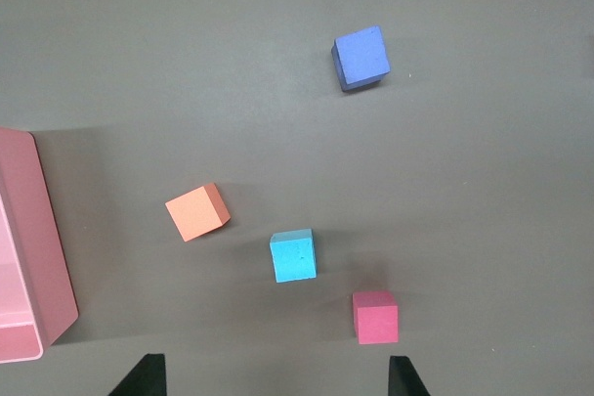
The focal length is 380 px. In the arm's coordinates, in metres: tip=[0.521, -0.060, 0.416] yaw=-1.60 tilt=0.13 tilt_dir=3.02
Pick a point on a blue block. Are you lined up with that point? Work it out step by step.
Blue block: pixel (360, 53)
Spot straight below the gripper: (299, 201)
Offset right in the image ≈ 0.083 m
Offset up in the image ≈ 0.200 m
Image right, in the arm's axes = (cos(yaw), sin(yaw)) = (cos(-1.60), sin(-1.60)) = (-0.029, -1.000)
Image up, in the arm's axes = (-sin(yaw), cos(yaw)) = (1.000, -0.029)
Move = offset right × image right + offset up × image up = 0.083 × (-0.029, -1.000) + 0.200 × (1.000, -0.029) = (0.198, -0.089) m
Target = tip + move = (0.521, -0.060) + (0.198, -0.089) = (0.719, -0.149) m
Length of the move = √(0.198² + (-0.089)²) = 0.217 m
Lined up (within 0.02 m)? 0.217 ≥ 0.02, so no
